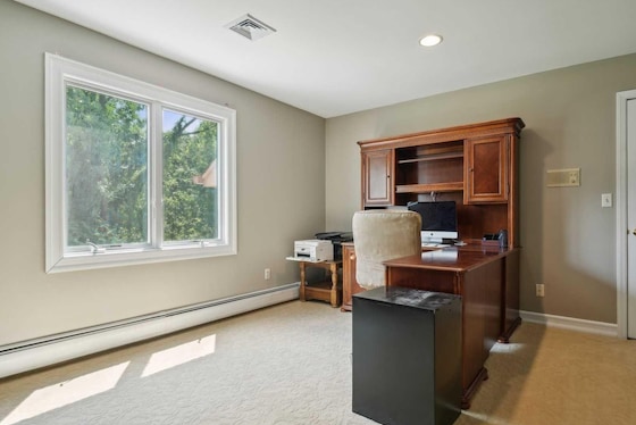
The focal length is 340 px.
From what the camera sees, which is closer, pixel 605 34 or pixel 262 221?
pixel 605 34

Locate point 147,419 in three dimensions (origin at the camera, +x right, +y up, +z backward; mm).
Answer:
(-923, -1124, -1802)

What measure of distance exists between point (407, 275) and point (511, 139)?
202 centimetres

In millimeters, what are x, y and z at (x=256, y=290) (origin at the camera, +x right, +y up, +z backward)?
(-731, -931, -3979)

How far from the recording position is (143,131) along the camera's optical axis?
10.4 ft

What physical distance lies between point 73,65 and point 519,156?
407 cm

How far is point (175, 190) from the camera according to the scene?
3354 millimetres

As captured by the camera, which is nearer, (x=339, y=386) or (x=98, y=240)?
(x=339, y=386)

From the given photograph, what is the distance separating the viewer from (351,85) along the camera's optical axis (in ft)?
12.5

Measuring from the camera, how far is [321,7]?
241 cm

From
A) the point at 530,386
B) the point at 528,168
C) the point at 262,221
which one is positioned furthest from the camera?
the point at 262,221

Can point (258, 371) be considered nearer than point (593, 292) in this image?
Yes

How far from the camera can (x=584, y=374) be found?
221cm

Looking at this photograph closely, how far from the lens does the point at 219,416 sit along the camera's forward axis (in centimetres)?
182

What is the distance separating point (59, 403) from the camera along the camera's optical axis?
197 cm

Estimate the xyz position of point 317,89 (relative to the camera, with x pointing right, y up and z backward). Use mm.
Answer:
(-1, 1415, -3930)

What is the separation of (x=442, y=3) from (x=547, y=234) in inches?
94.3

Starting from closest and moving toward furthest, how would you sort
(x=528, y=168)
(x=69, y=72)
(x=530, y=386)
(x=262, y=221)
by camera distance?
1. (x=530, y=386)
2. (x=69, y=72)
3. (x=528, y=168)
4. (x=262, y=221)

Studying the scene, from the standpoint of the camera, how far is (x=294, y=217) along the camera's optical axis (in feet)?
14.9

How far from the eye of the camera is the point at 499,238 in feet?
10.8

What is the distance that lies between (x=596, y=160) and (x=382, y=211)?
2.29 metres

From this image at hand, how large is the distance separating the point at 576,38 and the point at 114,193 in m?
4.07

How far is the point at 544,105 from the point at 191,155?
11.9 ft
